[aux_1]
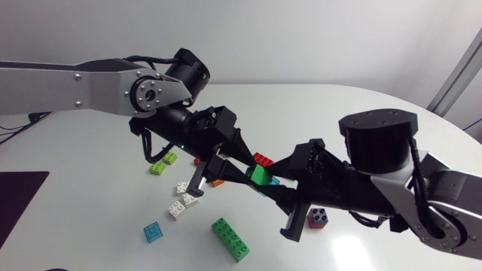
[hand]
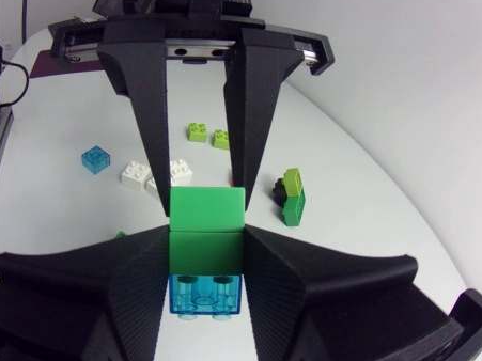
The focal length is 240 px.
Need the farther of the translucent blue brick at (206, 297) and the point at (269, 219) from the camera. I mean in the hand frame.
point at (269, 219)
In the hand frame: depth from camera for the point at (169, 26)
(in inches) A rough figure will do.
4
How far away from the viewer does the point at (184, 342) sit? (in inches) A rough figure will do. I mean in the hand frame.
8
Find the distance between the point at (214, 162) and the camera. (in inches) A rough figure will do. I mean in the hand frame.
16
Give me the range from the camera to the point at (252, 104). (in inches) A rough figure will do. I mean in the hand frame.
4
